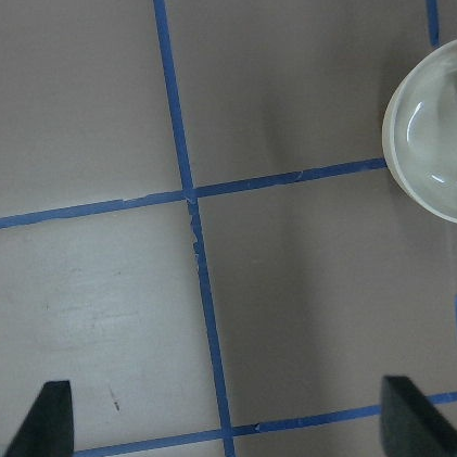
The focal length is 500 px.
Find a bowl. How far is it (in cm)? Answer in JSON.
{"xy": [435, 162], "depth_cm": 46.1}
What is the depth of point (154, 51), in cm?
45.8
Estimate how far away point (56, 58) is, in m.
0.458
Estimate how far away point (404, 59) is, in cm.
46.0
